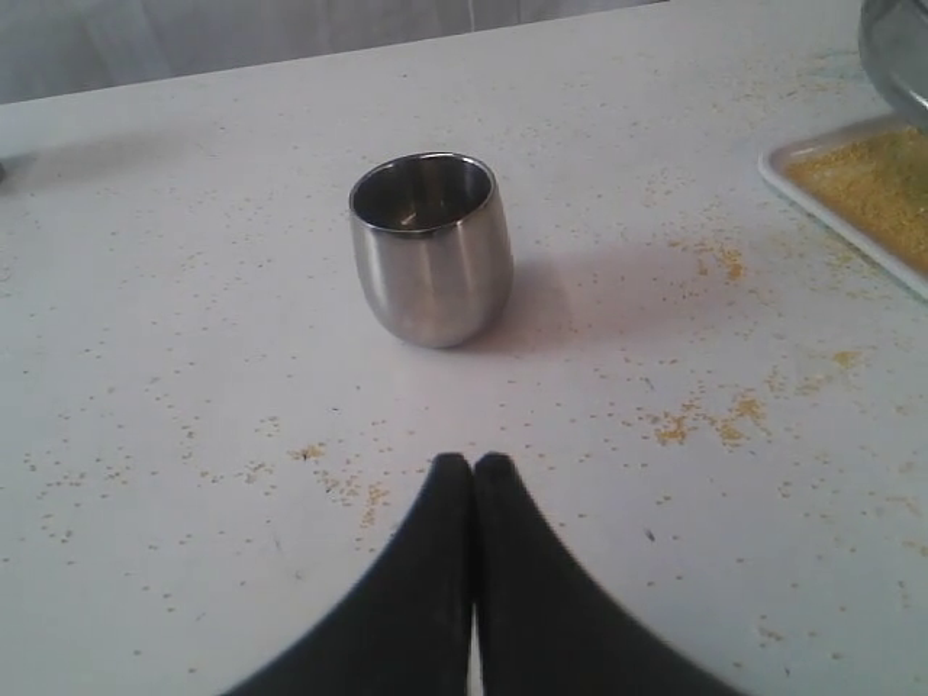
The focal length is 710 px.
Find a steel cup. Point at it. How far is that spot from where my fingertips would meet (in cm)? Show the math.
Where the fingertips would meet: at (471, 506), depth ≈ 12.0 cm
Steel cup: at (431, 247), depth ≈ 30.4 cm
Forward = object depth - fingertip depth = 30.4 - 12.0 = 18.4 cm
Right of the fingertips ≈ -1.5 cm
Down from the fingertips ≈ -6.1 cm
Straight-line distance = √(forward² + right² + down²) = √(18.4² + (-1.5)² + (-6.1)²) = 19.4 cm
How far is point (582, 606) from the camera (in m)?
0.073
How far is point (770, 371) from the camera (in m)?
0.318
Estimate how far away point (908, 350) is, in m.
0.319
